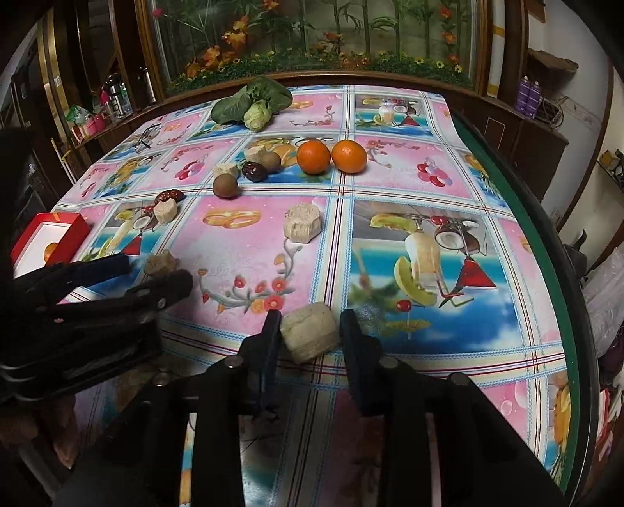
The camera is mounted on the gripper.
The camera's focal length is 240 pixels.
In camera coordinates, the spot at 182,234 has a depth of 17.8 centimeters.
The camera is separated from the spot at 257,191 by 20.6 centimeters.
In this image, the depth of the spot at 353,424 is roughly 8.9 centimeters.
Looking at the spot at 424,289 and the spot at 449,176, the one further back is the spot at 449,176.
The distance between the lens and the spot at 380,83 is 82.1 centimeters.
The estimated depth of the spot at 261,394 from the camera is 6.2 centimeters.
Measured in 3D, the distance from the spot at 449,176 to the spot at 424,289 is 15.1 centimeters.
